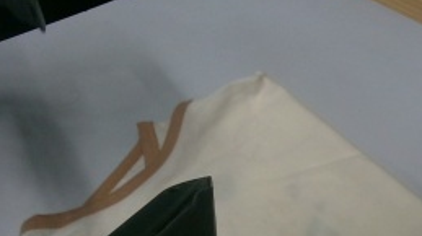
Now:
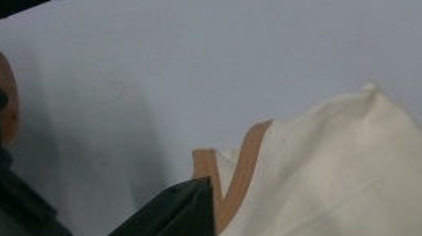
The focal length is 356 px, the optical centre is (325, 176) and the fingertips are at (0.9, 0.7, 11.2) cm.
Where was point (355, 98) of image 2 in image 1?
[250, 82]
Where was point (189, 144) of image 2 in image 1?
[134, 120]
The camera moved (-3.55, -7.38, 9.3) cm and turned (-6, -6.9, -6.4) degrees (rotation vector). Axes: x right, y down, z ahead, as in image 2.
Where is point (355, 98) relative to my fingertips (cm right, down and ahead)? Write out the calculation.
In image 1: (250, 82)
Lens distortion: small
Corrected for the turn = (250, 82) rotated by (6, 6.9, 6.4) degrees = (305, 37)
Disparity in y = 37 − 98 = -61 px
Pixels from centre = 37 − 176 = -139 px
Depth = (focal length × move down − pixels from centre × move ahead) / disparity = (356 × (-7.38) − (-139) × 9.3) / (-61) = (-2627.28 − (-1292.7)) / (-61) = -1334.58 / (-61) = 21.9 cm
Right of the camera = (x − centre x) × depth / focal length = (355 − 325) × 21.9 / 356 = 1.8 cm
Down from the camera = (y − centre y) × depth / focal length = (98 − 176) × 21.9 / 356 = -4.8 cm
From the fingertips = (right, down, depth) − fingertips = (1.8, -4.8, 21.9) − (0.9, 0.7, 11.2) = (0.9, -5.5, 10.7) cm
Would the fingertips close on that exact spot? no
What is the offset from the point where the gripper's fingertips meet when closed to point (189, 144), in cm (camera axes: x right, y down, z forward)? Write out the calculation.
In image 1: (134, 120)
Lens distortion: small
Corrected for the turn = (134, 120) rotated by (6, 6.9, 6.4) degrees = (191, 67)
Disparity in y = 67 − 144 = -77 px
Pixels from centre = 67 − 176 = -109 px
Depth = (focal length × move down − pixels from centre × move ahead) / disparity = (356 × (-7.38) − (-109) × 9.3) / (-77) = (-2627.28 − (-1013.7)) / (-77) = -1613.58 / (-77) = 21.0 cm
Right of the camera = (x − centre x) × depth / focal length = (189 − 325) × 21.0 / 356 = -8.0 cm
Down from the camera = (y − centre y) × depth / focal length = (144 − 176) × 21.0 / 356 = -1.9 cm
From the fingertips = (right, down, depth) − fingertips = (-8.0, -1.9, 21.0) − (0.9, 0.7, 11.2) = (-8.9, -2.6, 9.8) cm
Would the fingertips close on that exact spot? no
